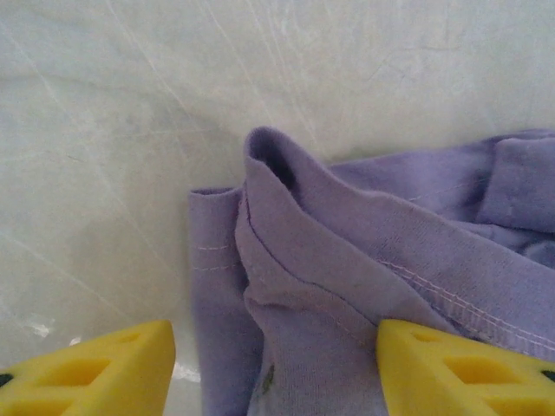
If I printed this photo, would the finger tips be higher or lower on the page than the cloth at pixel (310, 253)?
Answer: lower
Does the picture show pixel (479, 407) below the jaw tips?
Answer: yes
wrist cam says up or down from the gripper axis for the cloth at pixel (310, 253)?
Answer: up
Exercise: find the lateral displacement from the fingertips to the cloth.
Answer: 0.009 m to the right
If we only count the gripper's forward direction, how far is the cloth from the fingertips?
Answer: roughly 0.005 m
